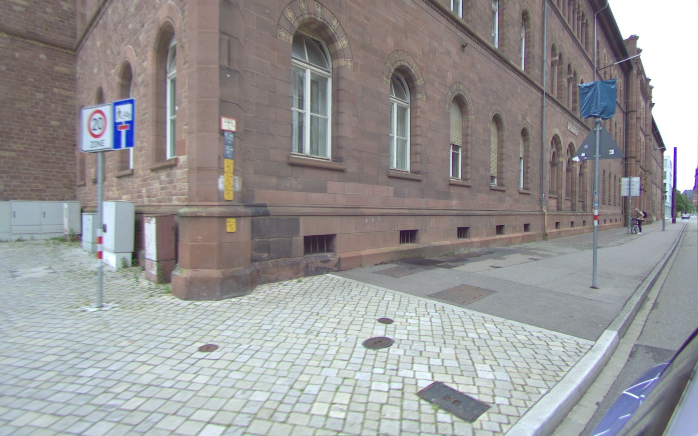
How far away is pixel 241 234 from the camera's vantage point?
555cm

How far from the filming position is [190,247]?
17.4ft

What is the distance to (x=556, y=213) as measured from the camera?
1950 cm

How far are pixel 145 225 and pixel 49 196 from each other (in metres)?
10.1

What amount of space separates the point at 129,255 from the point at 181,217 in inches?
133

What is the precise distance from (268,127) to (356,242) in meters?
3.08

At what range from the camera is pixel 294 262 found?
22.0ft

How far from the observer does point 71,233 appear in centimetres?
1226

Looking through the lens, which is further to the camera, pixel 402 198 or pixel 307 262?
pixel 402 198

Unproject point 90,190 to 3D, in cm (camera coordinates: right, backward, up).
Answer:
(-860, -1223, 76)

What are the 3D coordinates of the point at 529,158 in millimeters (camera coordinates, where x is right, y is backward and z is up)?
(8651, -16861, 2483)

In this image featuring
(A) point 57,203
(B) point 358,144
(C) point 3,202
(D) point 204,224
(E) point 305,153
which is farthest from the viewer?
(A) point 57,203

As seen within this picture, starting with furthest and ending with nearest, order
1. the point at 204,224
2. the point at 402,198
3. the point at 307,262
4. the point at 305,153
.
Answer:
the point at 402,198 → the point at 305,153 → the point at 307,262 → the point at 204,224

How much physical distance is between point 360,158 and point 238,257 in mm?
3861

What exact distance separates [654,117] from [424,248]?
2504 inches

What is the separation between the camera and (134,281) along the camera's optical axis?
6.41 metres

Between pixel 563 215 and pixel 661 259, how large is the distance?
9.11 m

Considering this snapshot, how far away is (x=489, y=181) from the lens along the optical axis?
13.4 m

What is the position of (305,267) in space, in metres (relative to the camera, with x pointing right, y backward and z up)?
(-0.73, -6.85, -0.98)

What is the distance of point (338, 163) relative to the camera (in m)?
7.70

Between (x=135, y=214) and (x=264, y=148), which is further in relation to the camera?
(x=135, y=214)

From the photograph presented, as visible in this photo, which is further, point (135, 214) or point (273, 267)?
point (135, 214)

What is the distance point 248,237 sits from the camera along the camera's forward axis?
5.87 m
